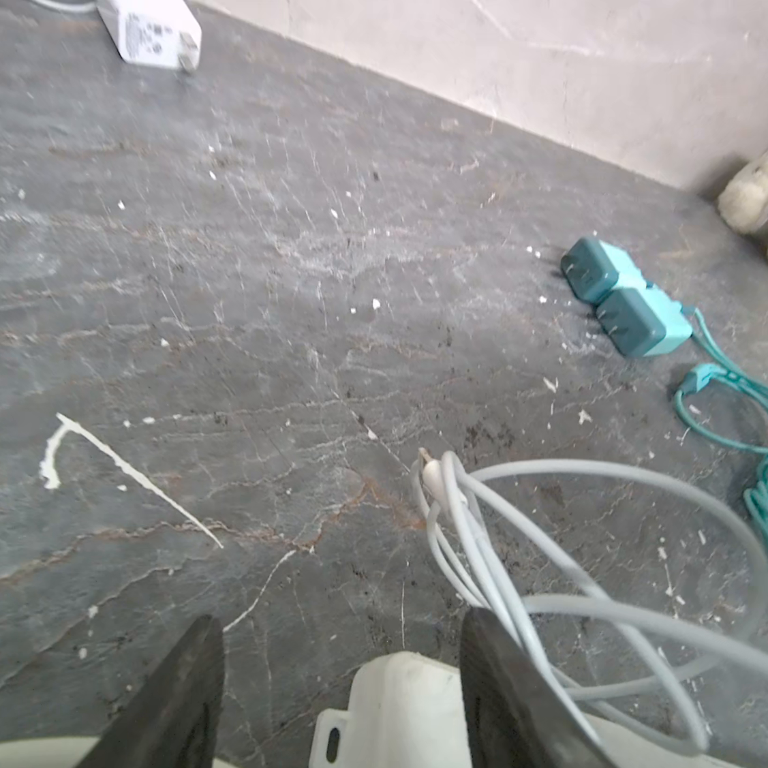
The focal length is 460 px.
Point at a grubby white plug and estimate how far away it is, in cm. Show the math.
Pixel: (156, 33)
Endpoints: (110, 34), (201, 34)
Apparent size = 201 - 110 = 91 px
Real size ≈ 5.3 cm
Depth = focal length × real size / apparent size = 460 × 5.3 / 91 = 26.8 cm
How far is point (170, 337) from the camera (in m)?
0.189
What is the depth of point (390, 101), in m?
0.405
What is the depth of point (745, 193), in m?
0.567
